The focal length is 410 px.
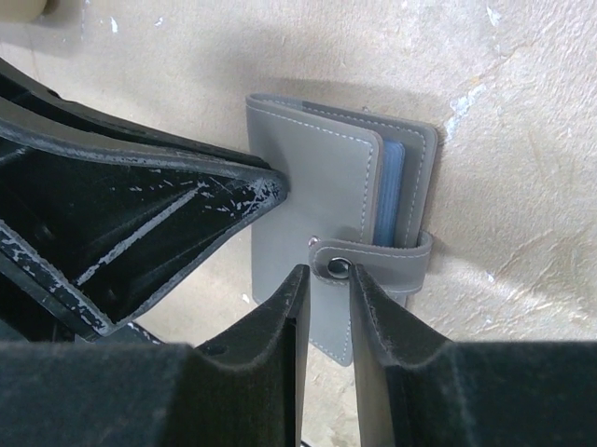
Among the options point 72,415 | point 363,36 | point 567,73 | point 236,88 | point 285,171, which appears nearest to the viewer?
point 72,415

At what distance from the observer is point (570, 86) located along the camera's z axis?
0.368 feet

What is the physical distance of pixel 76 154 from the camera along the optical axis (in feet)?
0.387

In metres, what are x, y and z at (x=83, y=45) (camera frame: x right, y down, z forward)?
(-0.123, -0.103, 0.244)

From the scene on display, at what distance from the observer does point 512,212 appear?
135 mm

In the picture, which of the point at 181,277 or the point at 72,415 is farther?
the point at 181,277

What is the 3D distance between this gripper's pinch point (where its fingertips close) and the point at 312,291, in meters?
0.033

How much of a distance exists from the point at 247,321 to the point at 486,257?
99mm

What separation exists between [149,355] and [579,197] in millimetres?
135

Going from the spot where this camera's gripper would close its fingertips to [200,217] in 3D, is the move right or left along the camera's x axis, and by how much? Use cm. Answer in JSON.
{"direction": "left", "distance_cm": 4.7}

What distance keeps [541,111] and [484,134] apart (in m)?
0.018

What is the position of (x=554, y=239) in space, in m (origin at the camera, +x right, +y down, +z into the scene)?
(0.087, 0.006, 0.130)

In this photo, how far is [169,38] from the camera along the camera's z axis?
0.202 meters

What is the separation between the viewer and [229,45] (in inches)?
7.17

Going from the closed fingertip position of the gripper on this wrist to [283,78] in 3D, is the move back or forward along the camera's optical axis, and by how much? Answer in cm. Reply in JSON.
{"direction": "forward", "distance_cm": 2.3}

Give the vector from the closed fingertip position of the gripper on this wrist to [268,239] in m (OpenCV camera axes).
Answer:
(-0.025, -0.010, 0.043)

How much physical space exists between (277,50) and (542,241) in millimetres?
126

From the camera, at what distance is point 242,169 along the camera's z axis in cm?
15.1

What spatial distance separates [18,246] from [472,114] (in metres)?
0.142

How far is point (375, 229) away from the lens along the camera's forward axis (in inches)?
5.89

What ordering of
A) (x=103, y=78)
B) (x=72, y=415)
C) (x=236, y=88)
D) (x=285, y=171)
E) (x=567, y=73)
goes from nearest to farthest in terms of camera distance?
1. (x=72, y=415)
2. (x=567, y=73)
3. (x=285, y=171)
4. (x=236, y=88)
5. (x=103, y=78)

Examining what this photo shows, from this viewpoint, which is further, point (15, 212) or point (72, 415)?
point (15, 212)

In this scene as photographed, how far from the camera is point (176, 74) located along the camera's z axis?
20.8 cm

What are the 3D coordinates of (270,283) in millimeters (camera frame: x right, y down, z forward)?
(-14, 30, 204)

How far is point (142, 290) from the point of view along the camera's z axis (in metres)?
0.148

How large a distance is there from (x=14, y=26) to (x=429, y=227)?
0.297m

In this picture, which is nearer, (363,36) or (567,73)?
(567,73)
